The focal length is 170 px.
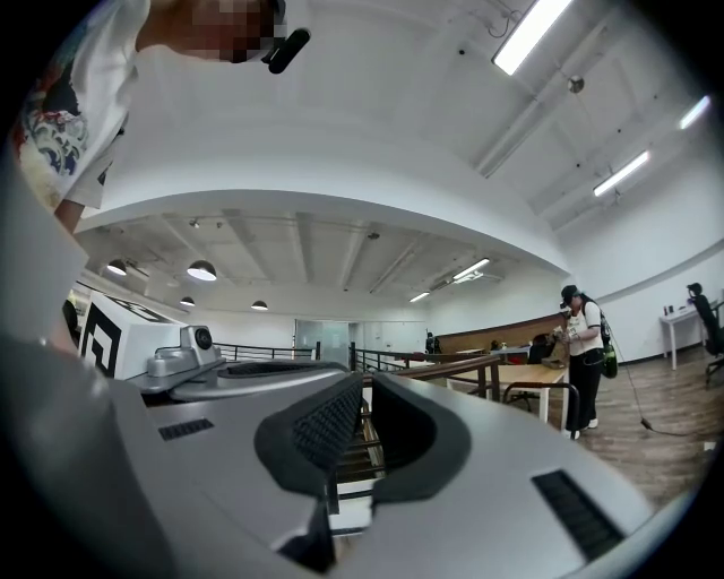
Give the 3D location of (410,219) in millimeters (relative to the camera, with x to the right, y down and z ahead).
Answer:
(376, -608, 1389)

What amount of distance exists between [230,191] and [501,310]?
6232mm

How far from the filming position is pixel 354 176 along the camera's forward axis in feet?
4.14

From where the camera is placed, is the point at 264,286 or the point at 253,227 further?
the point at 264,286

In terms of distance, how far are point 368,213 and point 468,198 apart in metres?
1.27

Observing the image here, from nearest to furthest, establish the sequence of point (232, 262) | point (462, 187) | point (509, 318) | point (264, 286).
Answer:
point (462, 187)
point (509, 318)
point (232, 262)
point (264, 286)

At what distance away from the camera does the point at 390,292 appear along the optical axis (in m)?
7.41

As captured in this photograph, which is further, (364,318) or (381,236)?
(364,318)

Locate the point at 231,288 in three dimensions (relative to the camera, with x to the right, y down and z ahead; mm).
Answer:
(-5688, -61, 6109)

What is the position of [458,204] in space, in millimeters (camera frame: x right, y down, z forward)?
(953, -893, 1532)

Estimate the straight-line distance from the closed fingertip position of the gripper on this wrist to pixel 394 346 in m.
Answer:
7.24

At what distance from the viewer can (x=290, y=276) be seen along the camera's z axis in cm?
614.9

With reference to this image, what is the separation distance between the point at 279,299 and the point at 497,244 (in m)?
7.10

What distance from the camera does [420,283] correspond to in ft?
20.89

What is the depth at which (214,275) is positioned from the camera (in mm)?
2346

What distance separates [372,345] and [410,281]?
2.95m

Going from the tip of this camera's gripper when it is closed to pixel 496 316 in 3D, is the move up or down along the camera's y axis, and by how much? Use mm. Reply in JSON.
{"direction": "down", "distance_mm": 738}

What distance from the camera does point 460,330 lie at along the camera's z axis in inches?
231.89

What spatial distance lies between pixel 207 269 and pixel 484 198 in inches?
166.77

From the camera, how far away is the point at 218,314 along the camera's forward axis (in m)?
5.72

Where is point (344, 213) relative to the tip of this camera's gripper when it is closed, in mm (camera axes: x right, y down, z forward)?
(-172, -682, 1208)

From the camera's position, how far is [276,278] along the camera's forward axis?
20.696ft

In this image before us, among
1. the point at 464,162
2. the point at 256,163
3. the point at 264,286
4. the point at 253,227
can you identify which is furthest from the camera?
the point at 264,286

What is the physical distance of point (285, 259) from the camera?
16.417 feet

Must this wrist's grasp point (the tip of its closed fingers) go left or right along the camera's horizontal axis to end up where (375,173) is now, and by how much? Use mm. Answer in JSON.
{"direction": "right", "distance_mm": 83}

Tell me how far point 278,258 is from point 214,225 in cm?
209.3

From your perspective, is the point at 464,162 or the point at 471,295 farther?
the point at 471,295
